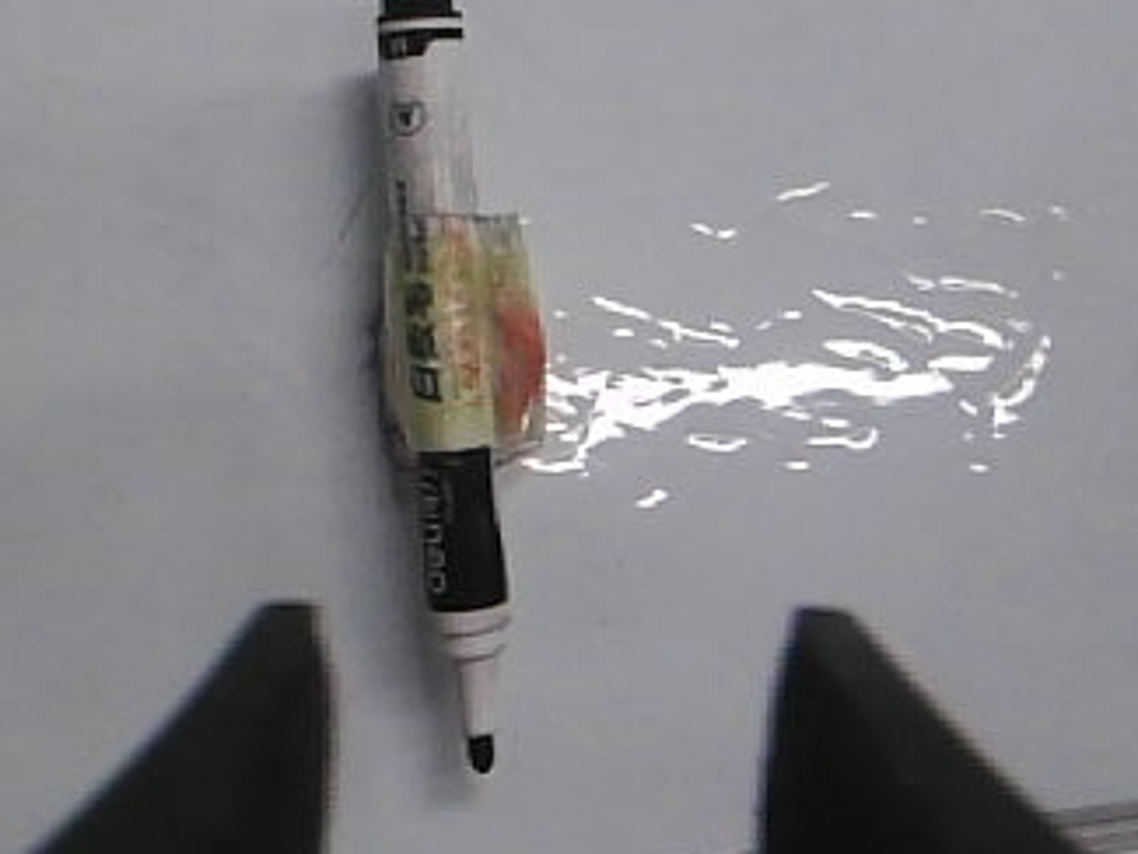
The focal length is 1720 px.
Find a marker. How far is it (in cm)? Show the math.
Location: (446, 397)
Endpoints: (404, 382), (488, 376)
Size in pixels = sqrt((488 - 404)**2 + (382 - 376)**2) = 84 px
Real size ~ 1.4 cm
Depth = focal length * real size / size in pixels = 1720 * 1.4 / 84 = 28.7 cm
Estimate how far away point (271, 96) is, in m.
0.32
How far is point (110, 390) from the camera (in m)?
0.31
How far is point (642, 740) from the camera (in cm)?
32.2
